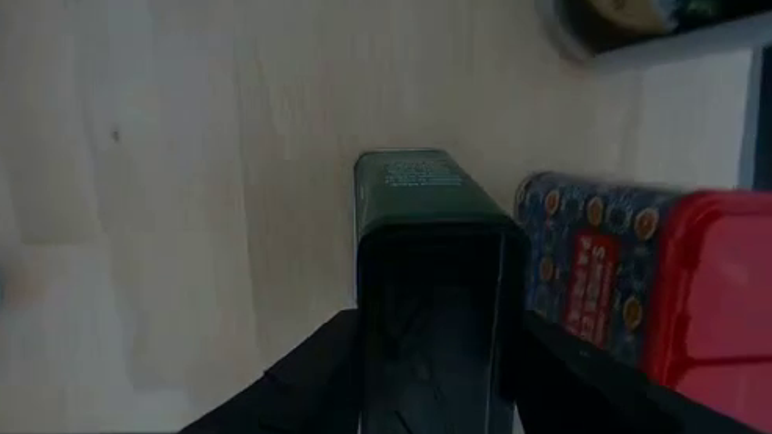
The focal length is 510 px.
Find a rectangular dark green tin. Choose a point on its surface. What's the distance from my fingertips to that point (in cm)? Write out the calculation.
Where the fingertips would meet: at (435, 330), depth ≈ 10.9 cm
Rectangular dark green tin: at (431, 295), depth ≈ 8.9 cm
Forward = object depth − fingertip depth = 8.9 − 10.9 = -2.0 cm
Right of the fingertips ≈ -0.3 cm
Down from the fingertips ≈ -0.9 cm
Straight-line distance = √(forward² + right² + down²) = √((-2.0)² + (-0.3)² + (-0.9)²) = 2.2 cm
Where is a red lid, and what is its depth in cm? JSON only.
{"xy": [681, 295], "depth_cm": 11.4}
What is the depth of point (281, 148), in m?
0.169
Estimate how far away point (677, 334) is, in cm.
11.6
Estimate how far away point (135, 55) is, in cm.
28.0
